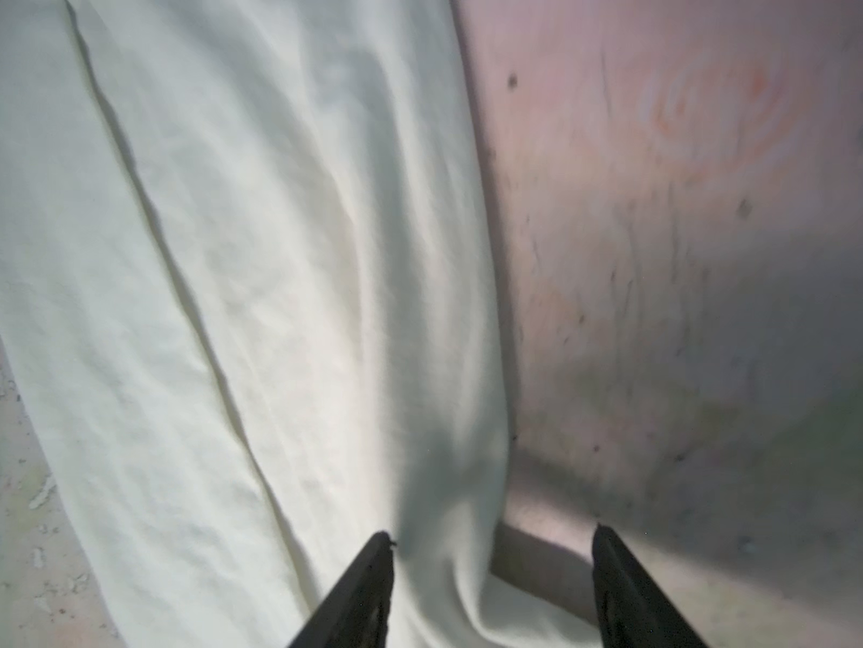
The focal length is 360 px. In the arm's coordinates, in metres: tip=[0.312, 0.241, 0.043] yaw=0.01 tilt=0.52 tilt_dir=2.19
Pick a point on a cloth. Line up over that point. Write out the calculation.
Cloth: at (224, 217)
Where the gripper would land: (500, 512)
Gap right in the image ≈ -0.108 m
Gap up in the image ≈ 0.091 m
Image right, in the arm's axes = (cos(yaw), sin(yaw)) = (cos(0.01), sin(0.01)) = (1.000, 0.010)
Image up, in the arm's axes = (-sin(yaw), cos(yaw)) = (-0.010, 1.000)
Move = gap right · image right + gap up · image up = -0.108 · (1.000, 0.010) + 0.091 · (-0.010, 1.000) = (-0.109, 0.090) m
Target = tip + move = (0.312, 0.241) + (-0.109, 0.090) = (0.203, 0.331) m
Distance to move = √((-0.109)² + 0.090²) = 0.141 m
Lined up already (within 0.02 m)? 0.141 ≥ 0.02, so no
